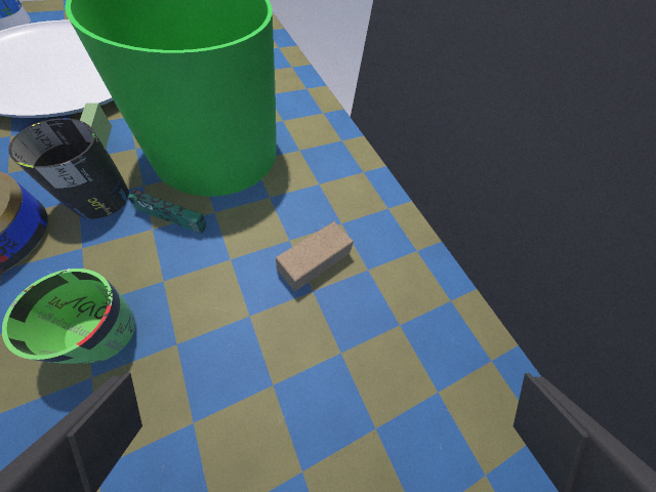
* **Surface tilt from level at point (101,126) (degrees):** 90 deg
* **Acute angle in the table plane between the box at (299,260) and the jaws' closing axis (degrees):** 40 deg
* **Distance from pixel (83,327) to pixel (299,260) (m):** 0.149 m
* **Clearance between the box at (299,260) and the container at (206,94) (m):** 0.085 m
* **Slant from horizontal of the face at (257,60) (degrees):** 90 deg
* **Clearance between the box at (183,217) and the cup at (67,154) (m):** 0.011 m
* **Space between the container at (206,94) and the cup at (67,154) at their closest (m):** 0.022 m
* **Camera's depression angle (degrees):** 58 deg
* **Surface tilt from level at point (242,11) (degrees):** 90 deg
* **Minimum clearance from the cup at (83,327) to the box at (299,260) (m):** 0.099 m
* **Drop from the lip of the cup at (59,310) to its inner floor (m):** 0.039 m
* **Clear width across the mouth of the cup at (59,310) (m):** 0.047 m
